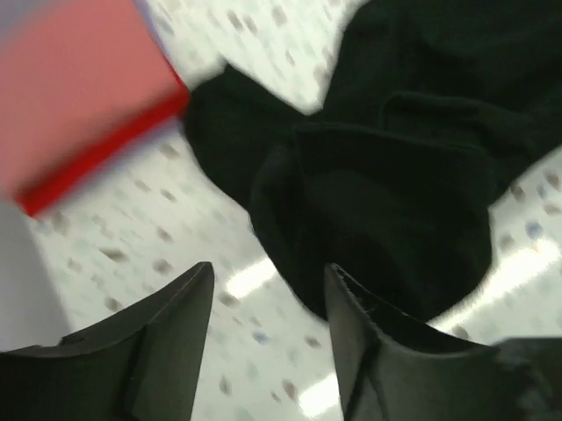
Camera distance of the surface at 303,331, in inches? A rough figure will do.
15 in
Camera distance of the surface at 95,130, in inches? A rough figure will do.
16 in
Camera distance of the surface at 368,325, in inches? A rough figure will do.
3 in
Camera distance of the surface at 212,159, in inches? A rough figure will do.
17 in
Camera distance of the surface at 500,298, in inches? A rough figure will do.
14 in
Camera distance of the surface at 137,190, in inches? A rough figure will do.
18 in
